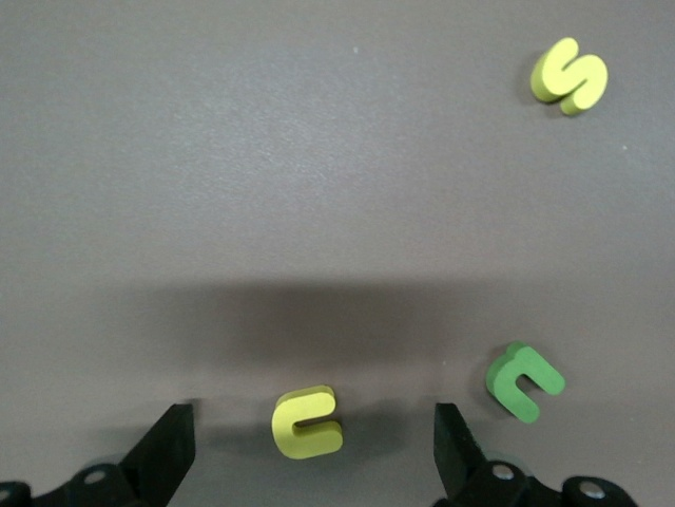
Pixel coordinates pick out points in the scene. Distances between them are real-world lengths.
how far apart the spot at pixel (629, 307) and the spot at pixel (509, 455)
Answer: 7.5 cm
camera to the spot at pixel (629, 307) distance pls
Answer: 15.9 cm
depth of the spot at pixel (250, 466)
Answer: 15.1 cm
